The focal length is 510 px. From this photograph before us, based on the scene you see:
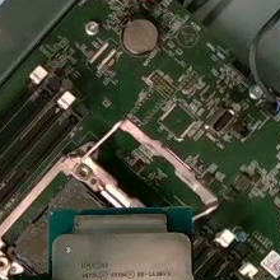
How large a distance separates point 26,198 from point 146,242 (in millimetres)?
152

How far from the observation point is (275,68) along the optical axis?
306 mm

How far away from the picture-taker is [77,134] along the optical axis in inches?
11.39

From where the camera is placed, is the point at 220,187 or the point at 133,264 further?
the point at 220,187

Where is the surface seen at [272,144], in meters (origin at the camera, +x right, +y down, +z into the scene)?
(0.076, 0.002, 0.299)

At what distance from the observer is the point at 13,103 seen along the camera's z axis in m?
0.284

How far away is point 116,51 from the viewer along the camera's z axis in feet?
0.943

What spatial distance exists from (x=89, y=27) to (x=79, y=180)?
8.8 cm

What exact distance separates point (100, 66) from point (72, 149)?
5.0 cm

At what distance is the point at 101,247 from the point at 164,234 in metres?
0.019

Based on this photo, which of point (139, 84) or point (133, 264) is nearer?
point (133, 264)

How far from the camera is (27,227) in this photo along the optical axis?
28.9 centimetres

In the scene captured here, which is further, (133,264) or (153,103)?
(153,103)

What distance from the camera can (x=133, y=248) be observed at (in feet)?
0.498

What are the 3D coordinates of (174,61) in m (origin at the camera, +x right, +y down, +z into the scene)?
(0.020, -0.045, 0.291)

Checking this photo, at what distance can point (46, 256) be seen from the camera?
29.0cm

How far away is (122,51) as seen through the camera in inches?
11.32
